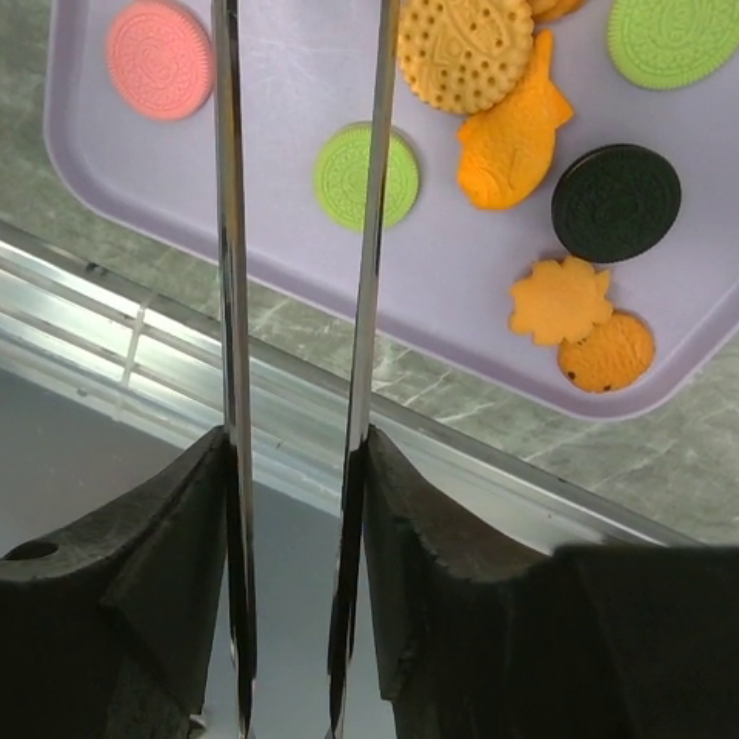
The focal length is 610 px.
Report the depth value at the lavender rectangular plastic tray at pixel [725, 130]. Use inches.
Close to 8.7 inches.
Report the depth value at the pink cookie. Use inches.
Close to 9.5 inches.
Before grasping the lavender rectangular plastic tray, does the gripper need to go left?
Nope.
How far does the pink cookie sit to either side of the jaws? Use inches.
2.3 inches left, roughly.
